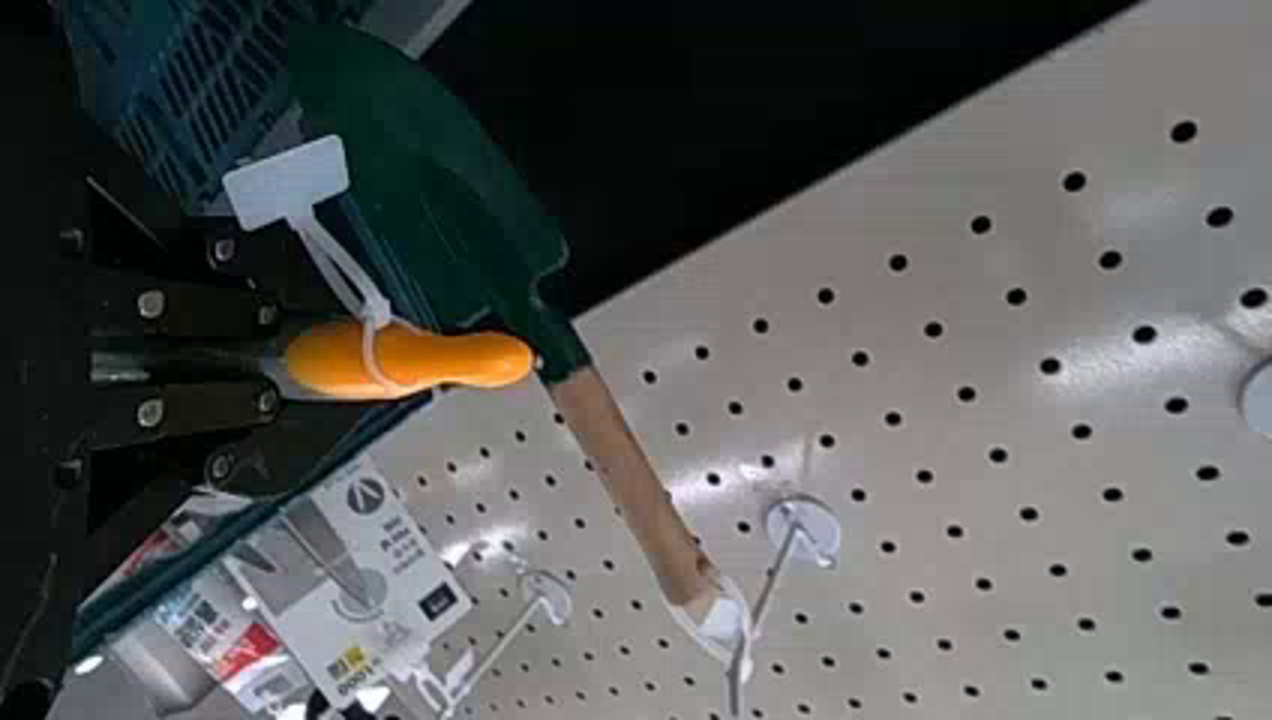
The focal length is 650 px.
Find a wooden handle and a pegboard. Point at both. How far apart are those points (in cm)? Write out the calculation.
Wooden handle: pixel (580, 397), depth ≈ 20.4 cm
Pegboard: pixel (955, 349), depth ≈ 24.1 cm
Offset across the image ≈ 13.7 cm
Depth offset = 24.1 − 20.4 = 3.7 cm
Straight-line distance = √(offset across the image² + depth offset²) = √(13.7² + 3.7²) = 14.2 cm
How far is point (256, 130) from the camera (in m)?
0.28
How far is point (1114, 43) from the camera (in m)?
0.19
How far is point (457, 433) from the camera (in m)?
0.36
